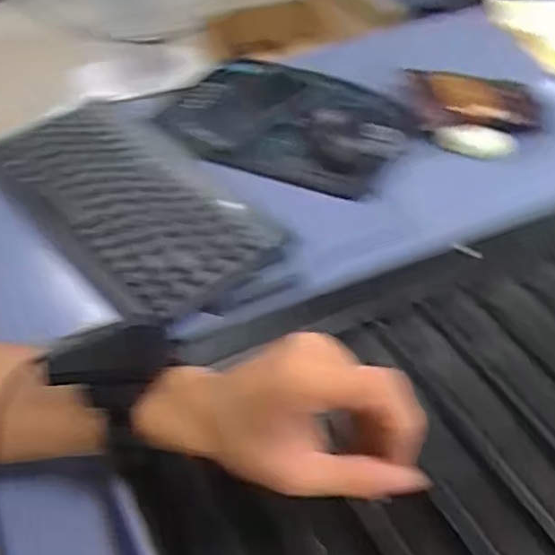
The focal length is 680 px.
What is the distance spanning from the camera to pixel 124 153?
0.62 metres

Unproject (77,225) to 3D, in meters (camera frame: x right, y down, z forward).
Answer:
(-0.165, -0.043, 0.561)

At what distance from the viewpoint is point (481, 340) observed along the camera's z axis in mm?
525

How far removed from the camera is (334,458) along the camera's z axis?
33.6 centimetres

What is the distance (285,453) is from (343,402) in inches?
1.81

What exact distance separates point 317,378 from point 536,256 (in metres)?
0.33

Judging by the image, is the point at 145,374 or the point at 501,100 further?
the point at 501,100

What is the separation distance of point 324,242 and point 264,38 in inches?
36.80

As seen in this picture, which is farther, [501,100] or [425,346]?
[501,100]

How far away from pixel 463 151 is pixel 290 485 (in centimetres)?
48.6

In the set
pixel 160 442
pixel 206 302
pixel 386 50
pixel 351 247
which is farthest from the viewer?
pixel 386 50

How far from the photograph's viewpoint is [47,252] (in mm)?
598

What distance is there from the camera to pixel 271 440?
1.116 ft

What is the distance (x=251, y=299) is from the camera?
1.737ft

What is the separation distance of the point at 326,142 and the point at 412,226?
0.13 metres

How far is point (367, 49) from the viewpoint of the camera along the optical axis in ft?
2.71

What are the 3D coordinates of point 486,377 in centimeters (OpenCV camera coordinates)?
(15.6, 7.5, 51.2)

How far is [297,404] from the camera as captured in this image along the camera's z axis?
0.33 m

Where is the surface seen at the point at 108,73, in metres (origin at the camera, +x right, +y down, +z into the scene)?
(-0.281, -0.341, 1.132)

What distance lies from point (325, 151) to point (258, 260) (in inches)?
7.17

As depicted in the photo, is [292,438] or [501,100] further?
[501,100]

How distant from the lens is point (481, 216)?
62.8cm

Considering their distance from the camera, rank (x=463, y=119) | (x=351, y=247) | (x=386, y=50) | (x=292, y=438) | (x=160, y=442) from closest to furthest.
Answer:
1. (x=292, y=438)
2. (x=160, y=442)
3. (x=351, y=247)
4. (x=463, y=119)
5. (x=386, y=50)
